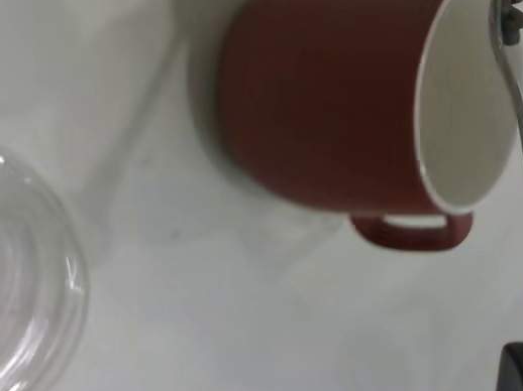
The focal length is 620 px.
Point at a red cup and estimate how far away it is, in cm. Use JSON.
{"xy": [364, 109], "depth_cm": 18.5}
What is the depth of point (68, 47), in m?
0.19
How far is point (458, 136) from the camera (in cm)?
21.8
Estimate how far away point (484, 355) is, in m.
0.51
